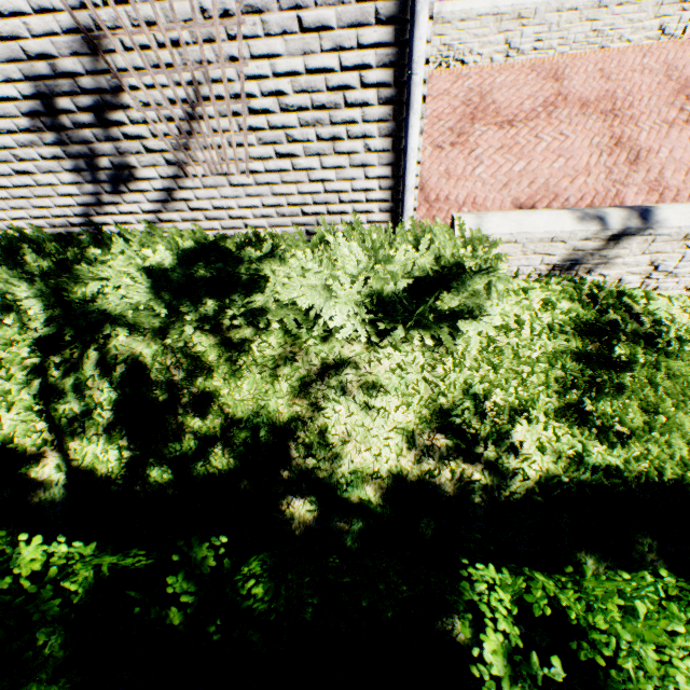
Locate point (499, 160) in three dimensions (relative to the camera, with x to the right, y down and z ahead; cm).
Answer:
(230, -275, 512)

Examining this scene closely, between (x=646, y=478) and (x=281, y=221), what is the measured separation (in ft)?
13.6

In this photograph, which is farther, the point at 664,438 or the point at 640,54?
the point at 640,54

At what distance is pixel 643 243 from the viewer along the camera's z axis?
3.47 meters

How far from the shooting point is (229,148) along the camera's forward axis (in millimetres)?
2992

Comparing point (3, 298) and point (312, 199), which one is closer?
point (312, 199)

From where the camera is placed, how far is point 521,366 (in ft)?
11.4

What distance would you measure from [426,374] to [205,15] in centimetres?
326

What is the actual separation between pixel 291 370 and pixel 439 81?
20.8 ft

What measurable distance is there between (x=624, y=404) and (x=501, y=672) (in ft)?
9.34

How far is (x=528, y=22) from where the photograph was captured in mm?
5879

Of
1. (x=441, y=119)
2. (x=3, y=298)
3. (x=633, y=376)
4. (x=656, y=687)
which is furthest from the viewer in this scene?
(x=441, y=119)

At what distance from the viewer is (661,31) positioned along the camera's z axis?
19.3 feet

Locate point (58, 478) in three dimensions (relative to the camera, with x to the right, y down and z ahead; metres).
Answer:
(-2.82, 1.31, 3.40)

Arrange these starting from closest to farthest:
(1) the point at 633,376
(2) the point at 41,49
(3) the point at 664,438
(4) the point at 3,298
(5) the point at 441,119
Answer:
(2) the point at 41,49 < (3) the point at 664,438 < (1) the point at 633,376 < (4) the point at 3,298 < (5) the point at 441,119

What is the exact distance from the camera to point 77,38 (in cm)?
243

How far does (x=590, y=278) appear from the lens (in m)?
3.89

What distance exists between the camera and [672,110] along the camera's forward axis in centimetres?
514

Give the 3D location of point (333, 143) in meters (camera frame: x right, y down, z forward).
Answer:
(-0.10, -1.70, 2.92)

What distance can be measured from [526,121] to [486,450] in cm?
534

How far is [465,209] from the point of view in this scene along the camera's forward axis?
4418 mm

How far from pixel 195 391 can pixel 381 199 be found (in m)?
2.67

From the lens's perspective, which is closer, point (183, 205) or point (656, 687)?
point (656, 687)
